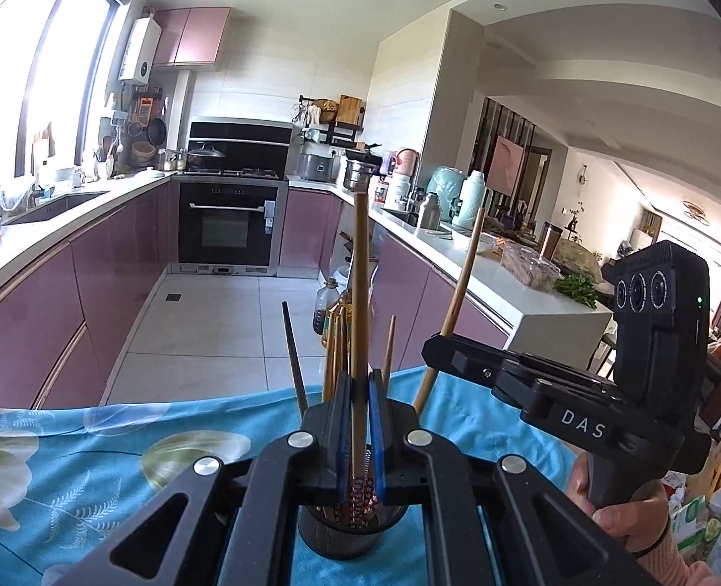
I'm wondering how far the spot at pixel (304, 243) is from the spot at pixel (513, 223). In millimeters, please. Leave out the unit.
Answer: 1865
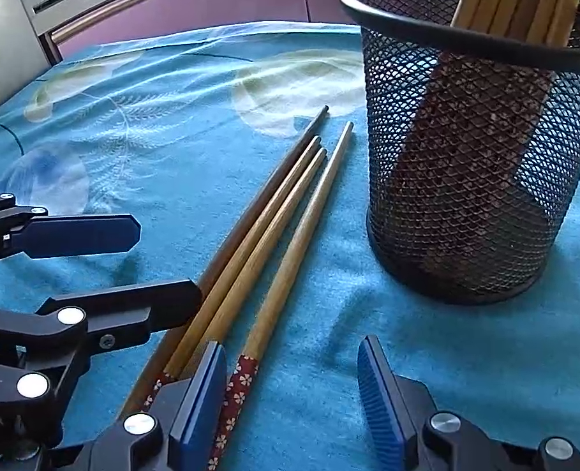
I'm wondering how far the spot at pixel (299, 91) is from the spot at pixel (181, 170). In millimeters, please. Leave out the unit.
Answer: 100
